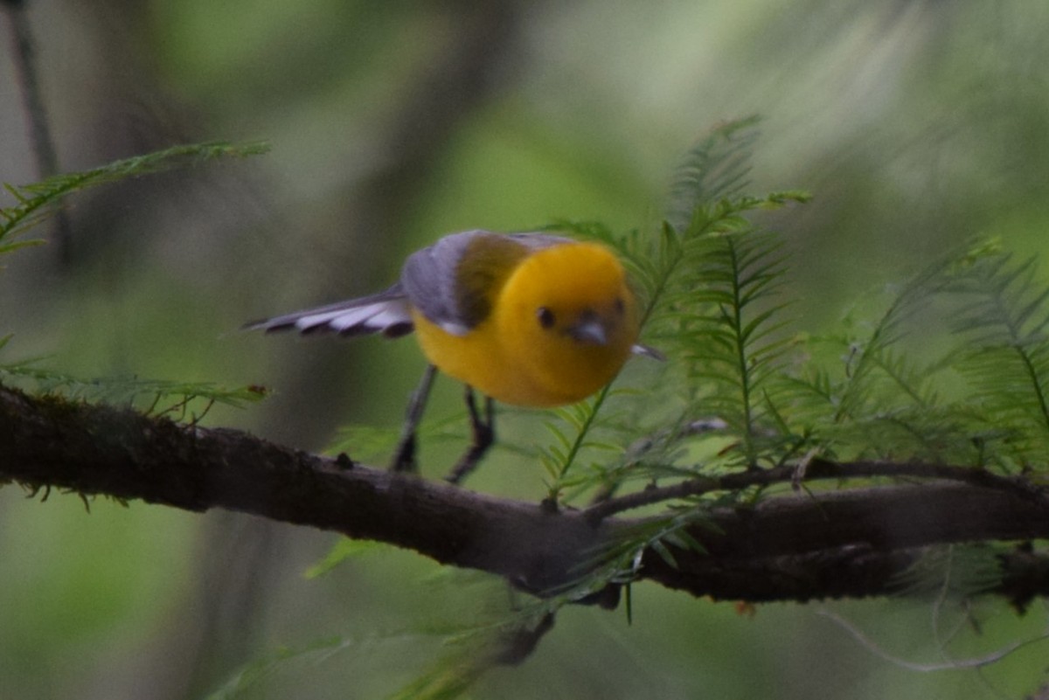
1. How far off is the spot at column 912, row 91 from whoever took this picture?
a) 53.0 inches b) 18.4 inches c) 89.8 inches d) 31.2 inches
b) 18.4 inches
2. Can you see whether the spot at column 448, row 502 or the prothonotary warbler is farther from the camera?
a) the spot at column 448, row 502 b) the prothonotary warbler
b) the prothonotary warbler
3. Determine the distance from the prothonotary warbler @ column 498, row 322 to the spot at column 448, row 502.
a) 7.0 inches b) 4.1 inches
b) 4.1 inches
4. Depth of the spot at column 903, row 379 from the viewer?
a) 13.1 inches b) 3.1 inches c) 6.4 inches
a) 13.1 inches
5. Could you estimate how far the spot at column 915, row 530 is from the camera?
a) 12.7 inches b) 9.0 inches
a) 12.7 inches
